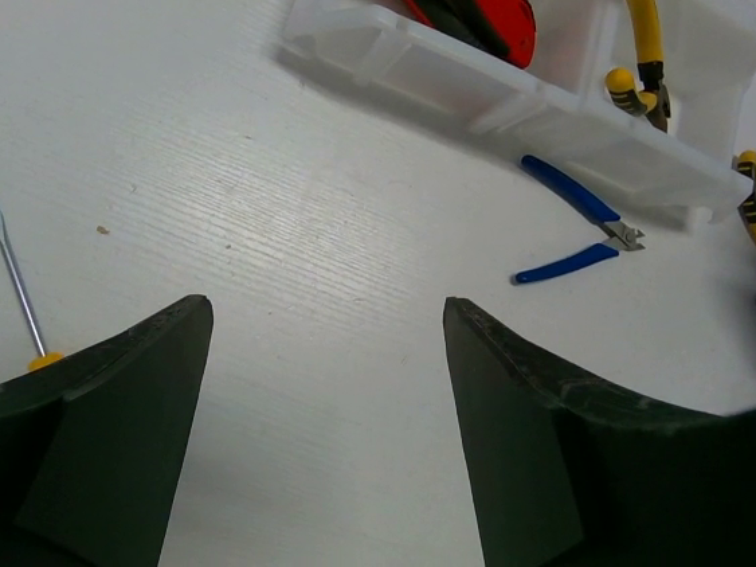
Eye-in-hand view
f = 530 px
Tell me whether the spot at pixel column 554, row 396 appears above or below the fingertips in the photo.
below

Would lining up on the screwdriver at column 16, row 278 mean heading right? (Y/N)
N

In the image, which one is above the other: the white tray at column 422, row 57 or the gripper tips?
the white tray at column 422, row 57

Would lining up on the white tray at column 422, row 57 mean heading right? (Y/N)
Y

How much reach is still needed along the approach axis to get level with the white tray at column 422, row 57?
19.2 centimeters

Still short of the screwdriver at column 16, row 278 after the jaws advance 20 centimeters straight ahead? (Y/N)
N

